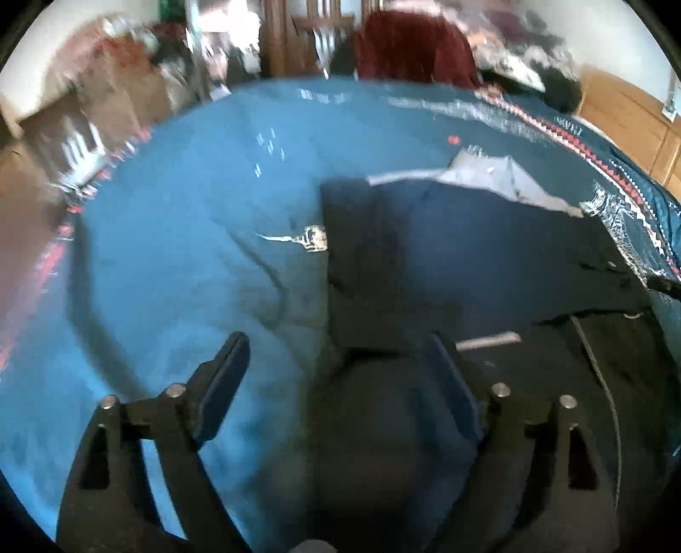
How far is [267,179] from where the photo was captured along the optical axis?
0.987ft

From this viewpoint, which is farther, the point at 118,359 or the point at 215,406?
the point at 118,359

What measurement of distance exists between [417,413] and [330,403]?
0.052 meters

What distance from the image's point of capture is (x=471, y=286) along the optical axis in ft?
0.607

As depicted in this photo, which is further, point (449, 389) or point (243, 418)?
point (243, 418)

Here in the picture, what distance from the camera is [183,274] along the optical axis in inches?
8.21

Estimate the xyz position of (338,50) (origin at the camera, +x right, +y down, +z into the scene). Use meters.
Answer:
(0.018, -1.174, 1.010)

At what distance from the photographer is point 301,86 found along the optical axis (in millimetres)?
642

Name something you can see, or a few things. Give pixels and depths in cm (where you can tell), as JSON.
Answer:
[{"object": "dark garment", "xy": [490, 264]}, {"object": "blue bed", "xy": [170, 238], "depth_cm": 23.5}]

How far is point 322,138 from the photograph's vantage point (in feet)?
1.216

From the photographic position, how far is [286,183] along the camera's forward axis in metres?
0.295

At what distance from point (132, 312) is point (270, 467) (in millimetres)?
171

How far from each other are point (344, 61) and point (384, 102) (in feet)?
2.886

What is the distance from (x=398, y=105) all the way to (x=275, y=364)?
61.3 cm

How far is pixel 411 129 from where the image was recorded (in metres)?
0.416

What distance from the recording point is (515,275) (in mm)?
183

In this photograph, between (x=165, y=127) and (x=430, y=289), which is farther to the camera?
(x=165, y=127)

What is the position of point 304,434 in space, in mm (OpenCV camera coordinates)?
(-17, 95, 130)
